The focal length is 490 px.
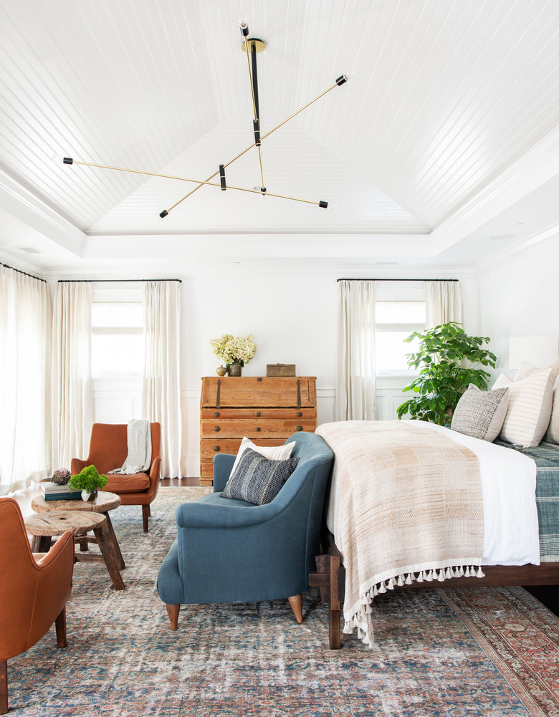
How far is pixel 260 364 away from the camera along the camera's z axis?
6230mm

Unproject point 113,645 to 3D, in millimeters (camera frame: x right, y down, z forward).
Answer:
(-775, 1339, 2295)

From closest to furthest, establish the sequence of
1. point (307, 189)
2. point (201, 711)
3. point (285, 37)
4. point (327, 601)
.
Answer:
point (201, 711)
point (327, 601)
point (285, 37)
point (307, 189)

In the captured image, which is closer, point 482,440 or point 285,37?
point 482,440

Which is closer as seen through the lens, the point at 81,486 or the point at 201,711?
the point at 201,711

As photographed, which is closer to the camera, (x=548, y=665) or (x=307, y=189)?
(x=548, y=665)

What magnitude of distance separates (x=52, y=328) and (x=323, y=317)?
342cm

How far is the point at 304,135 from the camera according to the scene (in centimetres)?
490

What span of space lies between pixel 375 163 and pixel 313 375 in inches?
102

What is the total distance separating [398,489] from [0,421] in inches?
176

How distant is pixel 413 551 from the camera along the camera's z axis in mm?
2299

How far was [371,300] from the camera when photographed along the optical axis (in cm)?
622

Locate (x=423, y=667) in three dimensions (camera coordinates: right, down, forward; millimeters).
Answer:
(615, 1323, 2104)

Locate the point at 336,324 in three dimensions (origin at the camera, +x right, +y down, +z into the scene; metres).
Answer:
(0.72, -0.43, 6.22)

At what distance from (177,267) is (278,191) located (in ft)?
5.39

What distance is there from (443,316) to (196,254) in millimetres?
3169

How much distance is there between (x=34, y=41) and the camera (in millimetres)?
3061

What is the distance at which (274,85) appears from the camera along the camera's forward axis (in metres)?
4.36

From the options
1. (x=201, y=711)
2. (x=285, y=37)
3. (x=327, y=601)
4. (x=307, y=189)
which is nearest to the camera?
(x=201, y=711)

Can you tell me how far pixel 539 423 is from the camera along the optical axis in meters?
2.97

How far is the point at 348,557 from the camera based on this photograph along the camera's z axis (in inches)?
88.9

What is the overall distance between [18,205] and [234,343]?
261 cm

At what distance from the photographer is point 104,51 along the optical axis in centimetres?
343
